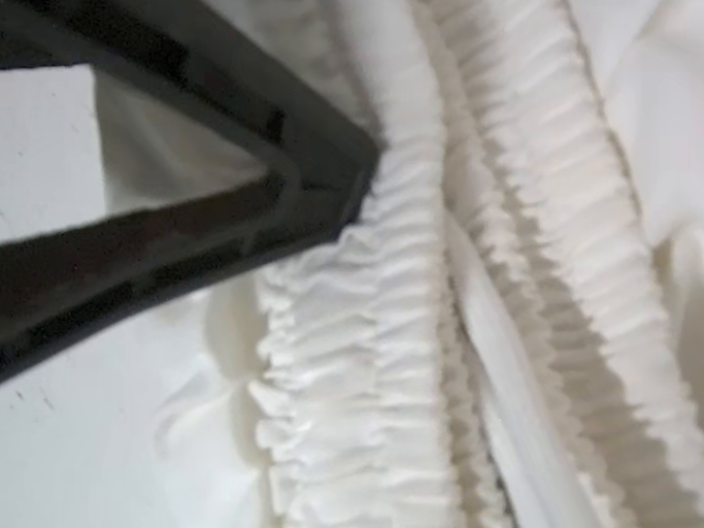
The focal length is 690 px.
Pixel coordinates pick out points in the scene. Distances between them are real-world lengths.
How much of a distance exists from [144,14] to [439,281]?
0.151ft

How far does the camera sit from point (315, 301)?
108 mm

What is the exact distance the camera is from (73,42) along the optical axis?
7.4cm

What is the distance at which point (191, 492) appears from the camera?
0.455ft

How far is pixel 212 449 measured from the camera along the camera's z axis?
133 millimetres

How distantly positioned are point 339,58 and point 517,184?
0.03 metres

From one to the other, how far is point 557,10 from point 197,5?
0.05 metres

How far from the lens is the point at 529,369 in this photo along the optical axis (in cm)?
9.2

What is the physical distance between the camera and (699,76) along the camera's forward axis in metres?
0.09

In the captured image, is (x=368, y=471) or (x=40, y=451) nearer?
(x=368, y=471)

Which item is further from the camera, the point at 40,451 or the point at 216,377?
the point at 40,451

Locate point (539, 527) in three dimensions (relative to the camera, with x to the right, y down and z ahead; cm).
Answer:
(2.6, 3.3, 8.8)

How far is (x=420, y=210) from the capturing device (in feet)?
0.32

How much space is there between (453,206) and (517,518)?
1.68 inches

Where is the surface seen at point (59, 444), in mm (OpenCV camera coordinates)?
(-65, 40, 168)

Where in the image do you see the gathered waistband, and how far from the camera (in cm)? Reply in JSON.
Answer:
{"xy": [382, 386], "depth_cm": 9.9}

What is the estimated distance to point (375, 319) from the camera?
0.10m
